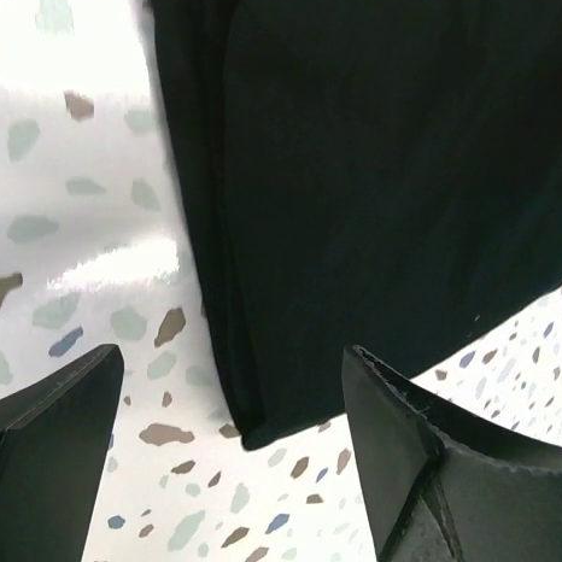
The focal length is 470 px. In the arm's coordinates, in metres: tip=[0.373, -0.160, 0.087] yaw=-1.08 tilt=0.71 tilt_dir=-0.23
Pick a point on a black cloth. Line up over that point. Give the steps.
Black cloth: pixel (381, 140)
Where the gripper would land: (155, 285)
Gap right in the image ≈ 0.115 m
Gap up in the image ≈ 0.060 m
Image right, in the arm's axes = (cos(yaw), sin(yaw)) = (cos(-1.08), sin(-1.08)) = (0.471, -0.882)
Image up, in the arm's axes = (-sin(yaw), cos(yaw)) = (0.882, 0.471)
Move = gap right · image right + gap up · image up = 0.115 · (0.471, -0.882) + 0.060 · (0.882, 0.471) = (0.107, -0.073) m
New position = tip + move = (0.373, -0.160) + (0.107, -0.073) = (0.480, -0.233) m
Distance to move = √(0.107² + (-0.073)²) = 0.130 m
Lined up before moving (within 0.02 m)? 0.130 ≥ 0.02, so no
